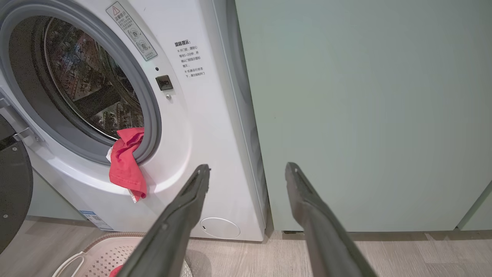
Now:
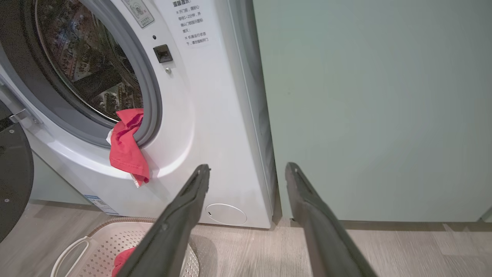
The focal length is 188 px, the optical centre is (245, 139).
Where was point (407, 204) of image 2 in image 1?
[387, 215]
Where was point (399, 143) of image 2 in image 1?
[374, 160]
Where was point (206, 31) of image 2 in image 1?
[203, 67]
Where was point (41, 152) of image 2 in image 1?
[40, 168]
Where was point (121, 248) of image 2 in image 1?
[116, 264]
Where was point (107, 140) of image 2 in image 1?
[107, 157]
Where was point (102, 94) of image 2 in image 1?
[101, 113]
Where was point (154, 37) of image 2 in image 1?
[157, 68]
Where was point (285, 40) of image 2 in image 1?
[270, 74]
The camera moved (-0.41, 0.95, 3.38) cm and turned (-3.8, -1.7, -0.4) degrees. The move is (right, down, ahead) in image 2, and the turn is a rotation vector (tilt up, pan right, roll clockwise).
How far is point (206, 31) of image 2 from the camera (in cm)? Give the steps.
Same point in image 1: (203, 67)
Lens distortion: small
With the camera's turn undone = (203, 67) rotated by (3.8, 1.7, 0.4) degrees = (208, 53)
Shift in y = 53 - 31 = 22 px
Pixels from centre = 53 - 139 = -86 px
Depth = (focal length * move down - pixels from centre * move ahead) / shift = (188 * 0.95 - (-86) * 3.38) / 22 = (178.6 - (-290.68)) / 22 = 469.28 / 22 = 21.3 cm
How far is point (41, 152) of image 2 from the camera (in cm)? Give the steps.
Same point in image 1: (40, 168)
Lens distortion: too large to triangulate
Depth ≈ 47.3 cm
